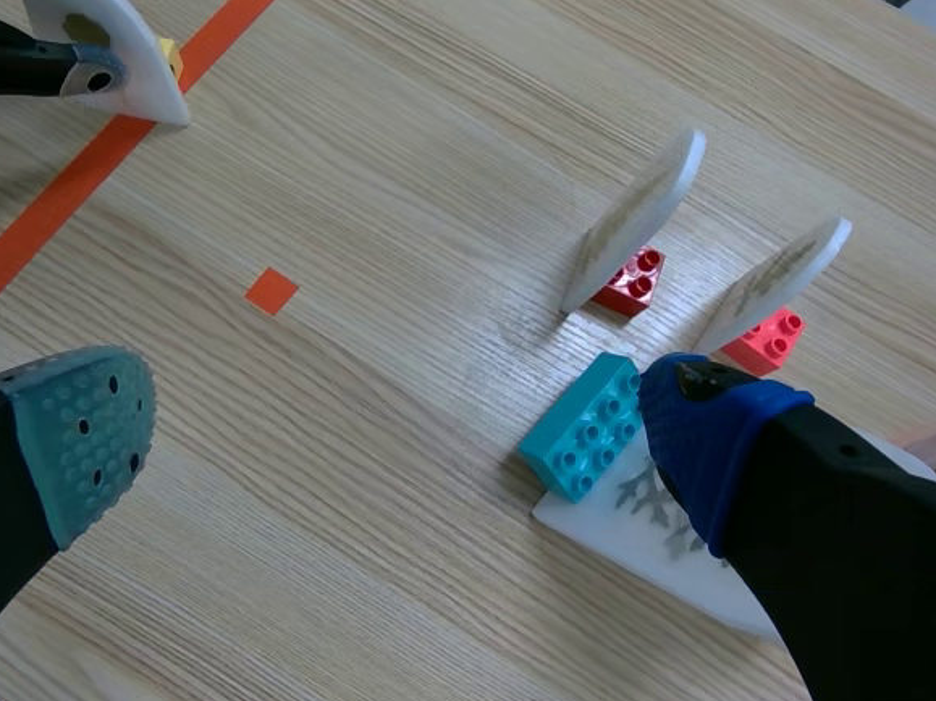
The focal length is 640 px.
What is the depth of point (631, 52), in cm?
38.9
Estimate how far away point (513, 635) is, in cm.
29.0
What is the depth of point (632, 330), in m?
0.339
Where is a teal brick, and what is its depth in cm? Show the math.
Location: (581, 435)
Edges: (542, 480), (638, 371)
Span in the image = sqrt((638 - 542)**2 + (480 - 371)**2) = 145 px
Physical span ~ 6.8 cm
Distance = focal length * physical span / span in the image = 640 * 6.8 / 145 = 30.0 cm
